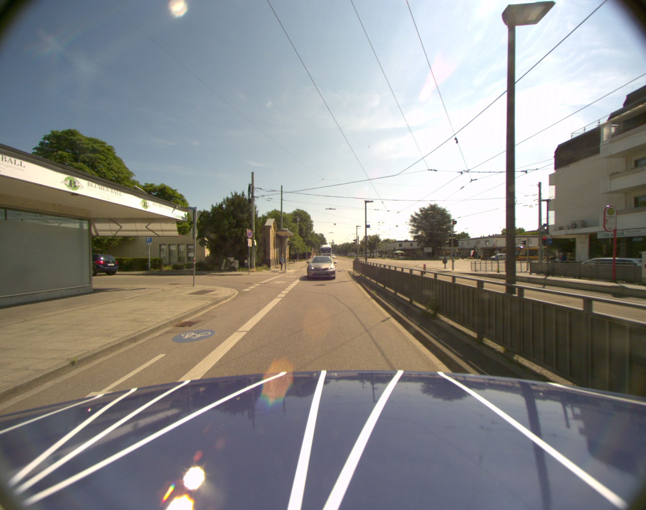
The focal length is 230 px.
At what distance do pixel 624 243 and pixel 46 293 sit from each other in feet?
111

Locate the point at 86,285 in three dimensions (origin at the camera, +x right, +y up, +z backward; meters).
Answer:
(-12.61, -1.48, -12.05)

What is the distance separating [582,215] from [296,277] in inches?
1037

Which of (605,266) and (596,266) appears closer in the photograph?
(596,266)

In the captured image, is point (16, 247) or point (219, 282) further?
point (219, 282)

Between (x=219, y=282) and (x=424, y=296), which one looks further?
(x=219, y=282)

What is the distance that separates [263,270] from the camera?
812 inches

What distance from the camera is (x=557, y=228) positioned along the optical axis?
22.8 meters

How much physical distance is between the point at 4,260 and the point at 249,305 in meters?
6.47

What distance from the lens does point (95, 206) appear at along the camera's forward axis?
7.08 metres

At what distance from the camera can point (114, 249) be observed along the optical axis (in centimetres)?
2369

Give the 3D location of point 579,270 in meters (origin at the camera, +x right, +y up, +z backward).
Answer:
(13.66, -0.70, -12.12)

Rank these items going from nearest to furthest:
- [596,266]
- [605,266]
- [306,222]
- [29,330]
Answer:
[29,330]
[596,266]
[605,266]
[306,222]

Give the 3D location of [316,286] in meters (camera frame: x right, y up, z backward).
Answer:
(-0.37, -1.49, -11.57)

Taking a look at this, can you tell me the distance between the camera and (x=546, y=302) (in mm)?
8221

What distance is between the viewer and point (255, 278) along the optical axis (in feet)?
52.6

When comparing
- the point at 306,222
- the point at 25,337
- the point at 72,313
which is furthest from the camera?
the point at 306,222

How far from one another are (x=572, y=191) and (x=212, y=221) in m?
32.9

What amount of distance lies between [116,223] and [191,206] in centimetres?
3436

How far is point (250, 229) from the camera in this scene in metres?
20.9

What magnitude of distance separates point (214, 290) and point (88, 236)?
576cm

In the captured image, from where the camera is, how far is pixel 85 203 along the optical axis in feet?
21.8

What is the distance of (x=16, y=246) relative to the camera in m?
6.32
